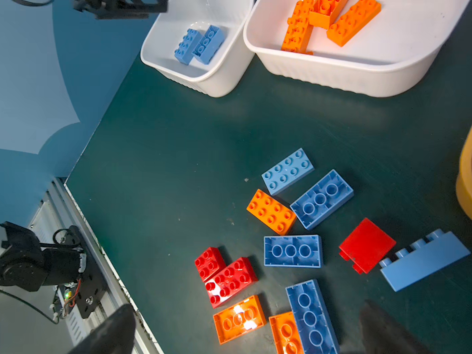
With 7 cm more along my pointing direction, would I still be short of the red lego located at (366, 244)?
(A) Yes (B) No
(A) Yes
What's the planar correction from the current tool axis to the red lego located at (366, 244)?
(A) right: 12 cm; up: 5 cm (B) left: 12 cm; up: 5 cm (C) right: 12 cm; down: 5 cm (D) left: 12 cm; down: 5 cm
(C) right: 12 cm; down: 5 cm
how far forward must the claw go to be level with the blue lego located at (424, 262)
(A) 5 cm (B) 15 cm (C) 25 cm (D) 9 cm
(D) 9 cm
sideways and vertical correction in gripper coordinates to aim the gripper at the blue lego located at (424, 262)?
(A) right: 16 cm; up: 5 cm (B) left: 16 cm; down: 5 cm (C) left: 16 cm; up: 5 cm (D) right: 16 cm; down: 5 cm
(D) right: 16 cm; down: 5 cm
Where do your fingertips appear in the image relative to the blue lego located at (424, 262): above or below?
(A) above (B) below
(B) below
